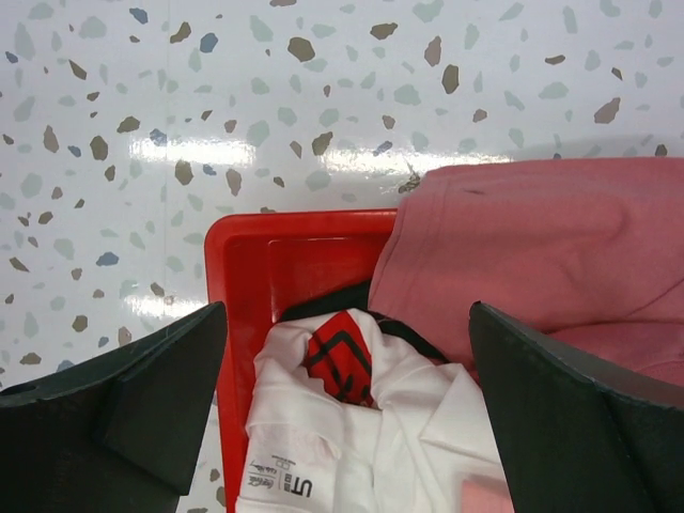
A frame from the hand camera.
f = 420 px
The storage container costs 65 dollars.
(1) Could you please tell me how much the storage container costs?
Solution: 65 dollars.
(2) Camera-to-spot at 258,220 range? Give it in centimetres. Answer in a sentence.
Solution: The scene depth at the spot at 258,220 is 24.8 cm.
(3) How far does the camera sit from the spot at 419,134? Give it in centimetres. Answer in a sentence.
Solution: The depth of the spot at 419,134 is 31.3 cm.
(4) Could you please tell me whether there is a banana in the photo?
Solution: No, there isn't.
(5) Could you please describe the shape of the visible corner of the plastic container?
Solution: The visible corner of the container is rounded.
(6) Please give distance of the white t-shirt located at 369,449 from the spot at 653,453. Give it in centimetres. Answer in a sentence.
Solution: The real-world distance between the white t-shirt located at 369,449 and the spot at 653,453 is approximately 24.8 cm.
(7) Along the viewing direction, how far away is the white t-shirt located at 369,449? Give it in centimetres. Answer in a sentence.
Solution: Relative to the camera, the white t-shirt located at 369,449 sits at a depth of 28.4 cm.
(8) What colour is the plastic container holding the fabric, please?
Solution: Red.
